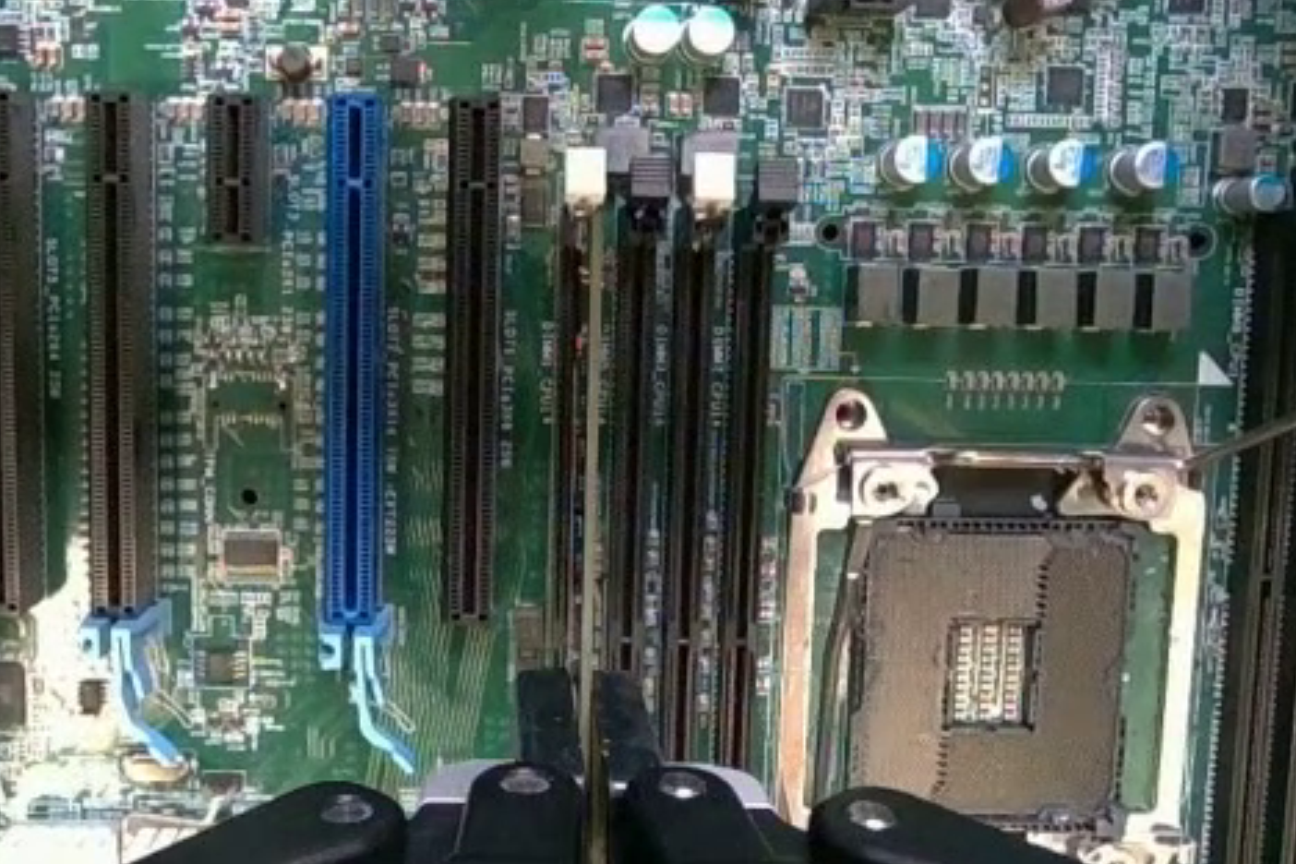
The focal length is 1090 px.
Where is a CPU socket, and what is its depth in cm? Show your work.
Location: (990, 674)
Opposite edges: (785, 602), (1197, 620)
Size in the image = √((1197 - 785)² + (620 - 602)²) = 412 px
True size ≈ 7.6 cm
Depth = focal length × true size / size in the image = 1090 × 7.6 / 412 = 20.1 cm
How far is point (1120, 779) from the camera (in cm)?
19.8
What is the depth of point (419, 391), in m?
0.193
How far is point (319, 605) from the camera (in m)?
0.190
